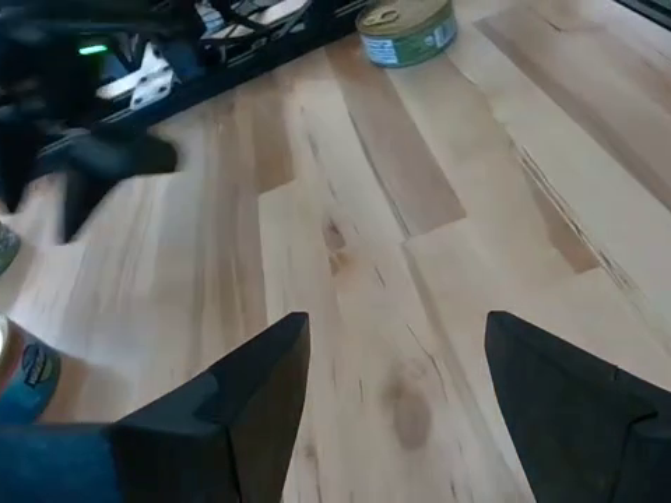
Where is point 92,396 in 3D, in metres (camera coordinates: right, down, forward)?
(-0.149, 0.089, 0.285)

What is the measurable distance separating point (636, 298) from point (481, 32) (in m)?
0.286

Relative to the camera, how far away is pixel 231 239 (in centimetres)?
33.2

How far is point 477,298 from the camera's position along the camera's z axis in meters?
0.227

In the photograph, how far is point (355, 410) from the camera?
214mm

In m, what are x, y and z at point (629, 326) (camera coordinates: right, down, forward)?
(0.129, 0.033, 0.190)

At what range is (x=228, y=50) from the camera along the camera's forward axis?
0.497m

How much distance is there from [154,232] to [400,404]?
25.8 centimetres

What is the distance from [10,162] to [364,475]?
31.9 cm

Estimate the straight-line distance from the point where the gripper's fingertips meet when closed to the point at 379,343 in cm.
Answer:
12.7

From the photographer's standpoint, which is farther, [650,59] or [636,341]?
[650,59]

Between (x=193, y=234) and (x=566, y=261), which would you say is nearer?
(x=566, y=261)

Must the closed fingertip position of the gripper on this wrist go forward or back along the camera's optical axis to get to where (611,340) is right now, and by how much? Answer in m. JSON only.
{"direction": "forward", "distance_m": 0.081}

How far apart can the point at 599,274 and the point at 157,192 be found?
0.358m

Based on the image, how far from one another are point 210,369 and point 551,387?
0.057m

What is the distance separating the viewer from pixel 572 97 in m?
0.294

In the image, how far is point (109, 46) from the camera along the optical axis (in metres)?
0.301

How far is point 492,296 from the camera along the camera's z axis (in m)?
0.224

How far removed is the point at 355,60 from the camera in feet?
1.431

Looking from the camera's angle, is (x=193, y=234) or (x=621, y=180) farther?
(x=193, y=234)

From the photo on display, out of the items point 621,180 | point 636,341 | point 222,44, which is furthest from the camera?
point 222,44

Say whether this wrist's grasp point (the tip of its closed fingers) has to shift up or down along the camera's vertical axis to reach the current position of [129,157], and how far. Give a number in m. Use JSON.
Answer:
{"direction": "up", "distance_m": 0.075}

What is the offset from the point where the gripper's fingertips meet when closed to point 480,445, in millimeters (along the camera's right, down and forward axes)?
(44, 61, 75)

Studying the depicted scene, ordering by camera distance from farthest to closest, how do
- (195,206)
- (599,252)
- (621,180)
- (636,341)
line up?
(195,206) > (621,180) > (599,252) > (636,341)

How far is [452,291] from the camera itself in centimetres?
23.6

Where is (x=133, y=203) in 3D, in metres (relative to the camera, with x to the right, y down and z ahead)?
(-0.181, -0.043, 0.418)

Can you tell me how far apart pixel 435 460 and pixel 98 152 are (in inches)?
9.58
